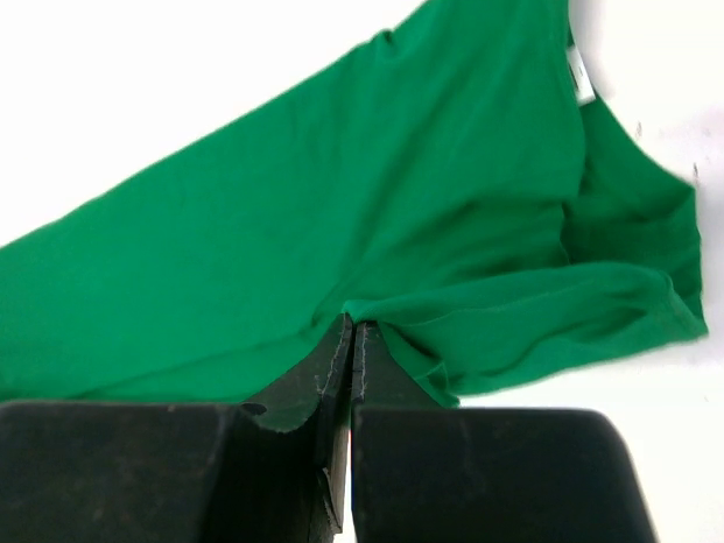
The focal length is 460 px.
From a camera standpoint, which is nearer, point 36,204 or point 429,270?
point 429,270

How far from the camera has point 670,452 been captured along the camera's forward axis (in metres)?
0.254

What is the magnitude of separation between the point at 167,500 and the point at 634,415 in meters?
0.292

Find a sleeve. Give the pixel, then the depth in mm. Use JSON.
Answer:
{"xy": [597, 307], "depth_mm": 233}

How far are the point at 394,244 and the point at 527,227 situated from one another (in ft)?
0.256

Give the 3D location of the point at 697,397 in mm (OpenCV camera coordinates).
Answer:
(185, 70, 245)

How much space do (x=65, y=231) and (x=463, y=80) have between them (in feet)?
1.143

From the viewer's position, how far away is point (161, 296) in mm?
362

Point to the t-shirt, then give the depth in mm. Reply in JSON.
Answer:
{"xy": [375, 202], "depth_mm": 284}

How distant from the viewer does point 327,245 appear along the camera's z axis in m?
0.302

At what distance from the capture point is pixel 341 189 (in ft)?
0.962

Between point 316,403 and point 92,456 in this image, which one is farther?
point 316,403

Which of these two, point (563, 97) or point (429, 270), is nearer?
point (563, 97)

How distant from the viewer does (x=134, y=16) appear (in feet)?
1.128

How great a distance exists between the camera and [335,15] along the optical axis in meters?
0.288

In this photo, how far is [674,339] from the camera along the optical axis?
0.239 meters

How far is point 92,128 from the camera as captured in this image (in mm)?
373

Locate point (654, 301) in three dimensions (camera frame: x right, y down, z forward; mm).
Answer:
(147, 15, 224)

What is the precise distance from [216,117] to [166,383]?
217 millimetres
